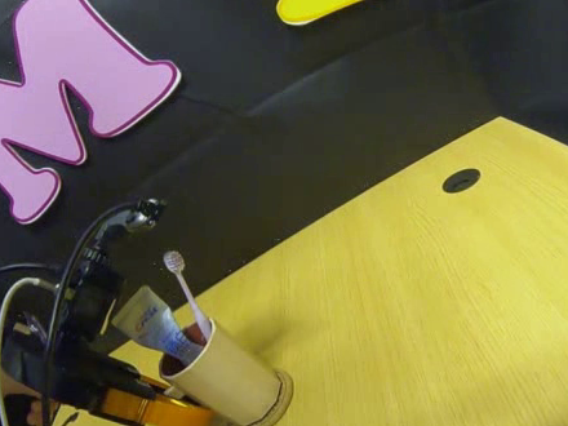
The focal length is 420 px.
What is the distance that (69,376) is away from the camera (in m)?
0.275

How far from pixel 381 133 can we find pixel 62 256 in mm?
564

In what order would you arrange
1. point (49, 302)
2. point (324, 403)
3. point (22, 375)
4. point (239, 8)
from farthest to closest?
point (49, 302), point (239, 8), point (324, 403), point (22, 375)

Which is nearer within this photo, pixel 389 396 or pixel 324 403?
pixel 389 396

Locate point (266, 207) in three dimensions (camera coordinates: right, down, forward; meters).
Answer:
(-0.027, -0.011, 0.654)

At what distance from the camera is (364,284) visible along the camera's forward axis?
0.447 m

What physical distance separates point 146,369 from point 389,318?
468 millimetres

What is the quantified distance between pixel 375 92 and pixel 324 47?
0.104 meters

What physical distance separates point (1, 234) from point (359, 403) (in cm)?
63.9

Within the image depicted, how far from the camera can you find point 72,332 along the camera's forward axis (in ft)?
0.978

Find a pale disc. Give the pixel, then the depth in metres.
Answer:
(279,404), 0.353 metres

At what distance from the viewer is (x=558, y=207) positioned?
0.346 m

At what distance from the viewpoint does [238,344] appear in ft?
1.180

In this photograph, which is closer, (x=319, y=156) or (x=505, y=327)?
(x=505, y=327)

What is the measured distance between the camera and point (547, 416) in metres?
0.191

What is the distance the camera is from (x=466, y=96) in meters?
0.578

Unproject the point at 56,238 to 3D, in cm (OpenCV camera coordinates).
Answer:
(-38.0, 3.2, 62.3)

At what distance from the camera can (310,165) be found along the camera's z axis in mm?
624
